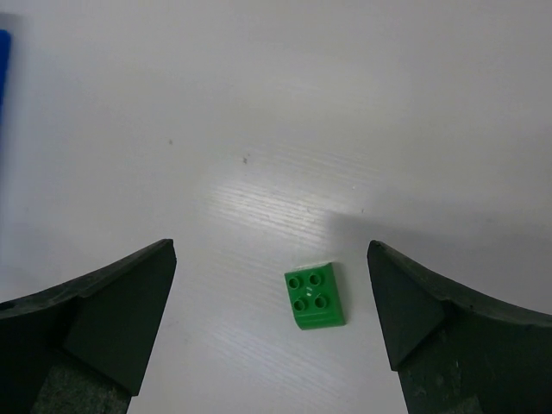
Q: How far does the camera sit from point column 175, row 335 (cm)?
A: 30.4
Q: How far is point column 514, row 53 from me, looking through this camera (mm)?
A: 211
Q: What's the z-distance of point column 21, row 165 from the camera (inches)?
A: 15.1
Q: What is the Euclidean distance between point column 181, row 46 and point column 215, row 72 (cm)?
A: 4.6
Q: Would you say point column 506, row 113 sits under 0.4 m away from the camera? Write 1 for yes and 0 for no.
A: 1
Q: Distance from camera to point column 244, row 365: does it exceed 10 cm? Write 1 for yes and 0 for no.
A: 1
